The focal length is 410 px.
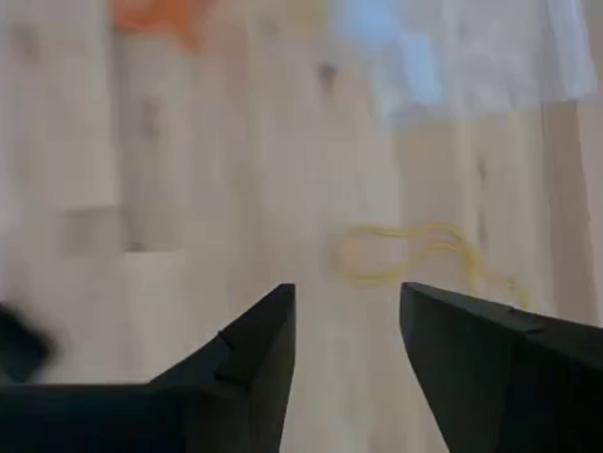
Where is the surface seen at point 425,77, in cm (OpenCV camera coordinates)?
(8.2, -9.9, 27.0)

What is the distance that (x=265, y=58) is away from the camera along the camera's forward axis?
0.867 ft

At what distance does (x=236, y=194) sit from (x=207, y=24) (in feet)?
0.364

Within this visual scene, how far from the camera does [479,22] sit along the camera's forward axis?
0.896 feet

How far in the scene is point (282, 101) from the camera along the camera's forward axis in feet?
0.866

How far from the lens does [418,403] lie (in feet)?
0.862

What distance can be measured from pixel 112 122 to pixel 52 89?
0.138 ft

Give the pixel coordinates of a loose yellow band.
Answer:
[418,256]

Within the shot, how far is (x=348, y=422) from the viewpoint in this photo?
26.0cm

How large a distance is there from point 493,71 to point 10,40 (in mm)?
311

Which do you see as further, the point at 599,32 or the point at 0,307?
the point at 599,32

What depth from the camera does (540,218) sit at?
0.891ft

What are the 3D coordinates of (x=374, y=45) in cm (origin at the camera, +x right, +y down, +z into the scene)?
(4.9, -11.9, 26.9)

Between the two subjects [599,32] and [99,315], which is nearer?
[99,315]

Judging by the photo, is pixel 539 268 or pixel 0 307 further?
pixel 539 268

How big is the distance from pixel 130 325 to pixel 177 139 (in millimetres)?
120

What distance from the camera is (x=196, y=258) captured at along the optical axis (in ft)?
0.847

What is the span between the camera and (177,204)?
25.8 cm
